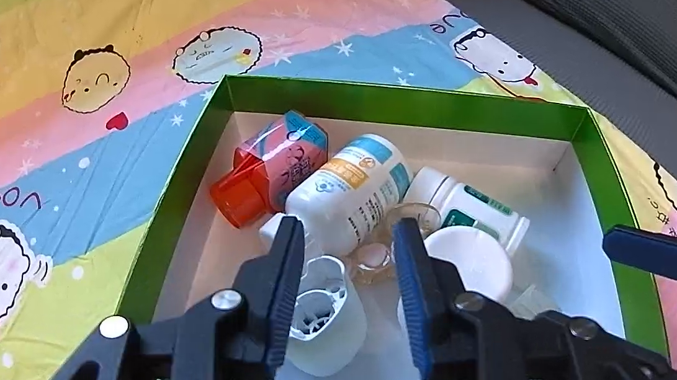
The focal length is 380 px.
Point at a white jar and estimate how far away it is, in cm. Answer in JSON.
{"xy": [345, 199], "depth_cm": 21.3}
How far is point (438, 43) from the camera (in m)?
0.440
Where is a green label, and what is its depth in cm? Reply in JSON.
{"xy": [496, 204], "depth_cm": 22.6}
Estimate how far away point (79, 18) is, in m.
0.351
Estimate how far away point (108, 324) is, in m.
0.063
